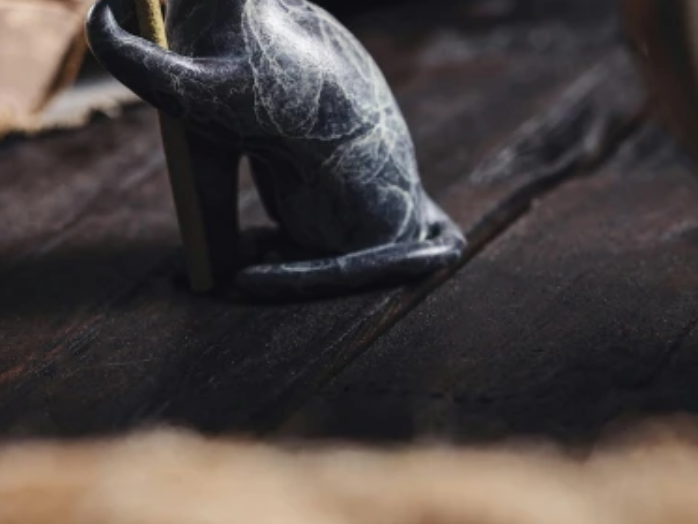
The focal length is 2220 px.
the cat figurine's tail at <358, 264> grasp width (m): 0.004
